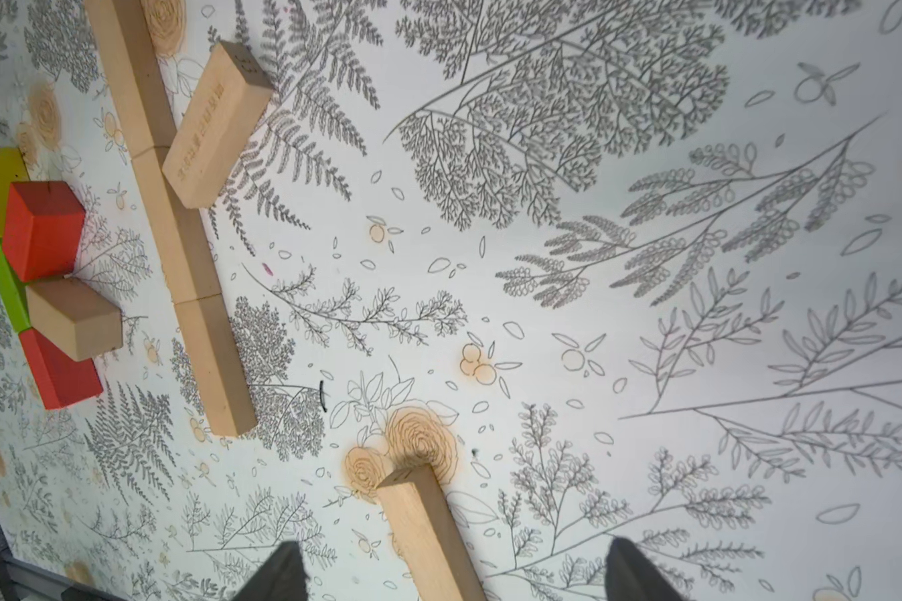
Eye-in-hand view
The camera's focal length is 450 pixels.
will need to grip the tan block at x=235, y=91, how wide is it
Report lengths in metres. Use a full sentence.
The tan block at x=235, y=91 measures 0.031 metres across.
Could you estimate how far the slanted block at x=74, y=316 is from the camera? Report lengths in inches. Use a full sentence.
The z-distance from the camera to the slanted block at x=74, y=316 is 11.6 inches.
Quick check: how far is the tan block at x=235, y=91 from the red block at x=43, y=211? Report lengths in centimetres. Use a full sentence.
The vector from the tan block at x=235, y=91 to the red block at x=43, y=211 has a length of 19.2 centimetres.
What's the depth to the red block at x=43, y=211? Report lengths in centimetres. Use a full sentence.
The distance from the camera to the red block at x=43, y=211 is 28.6 centimetres.
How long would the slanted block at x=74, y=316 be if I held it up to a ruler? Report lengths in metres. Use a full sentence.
The length of the slanted block at x=74, y=316 is about 0.069 metres.
